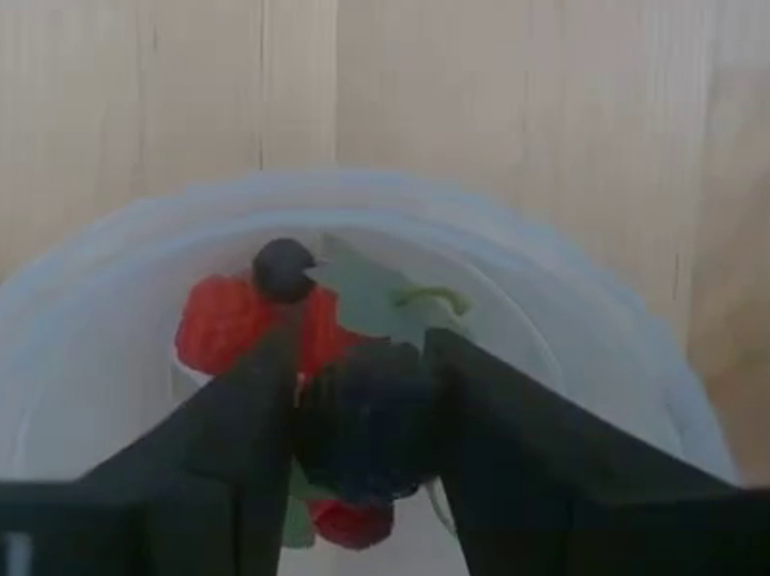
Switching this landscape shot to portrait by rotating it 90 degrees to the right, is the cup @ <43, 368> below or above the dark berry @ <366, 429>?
above
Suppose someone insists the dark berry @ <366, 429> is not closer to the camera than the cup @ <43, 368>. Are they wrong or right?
wrong
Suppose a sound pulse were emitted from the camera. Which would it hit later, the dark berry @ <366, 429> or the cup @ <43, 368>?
the cup
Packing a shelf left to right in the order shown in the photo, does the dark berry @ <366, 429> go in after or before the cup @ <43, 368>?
after
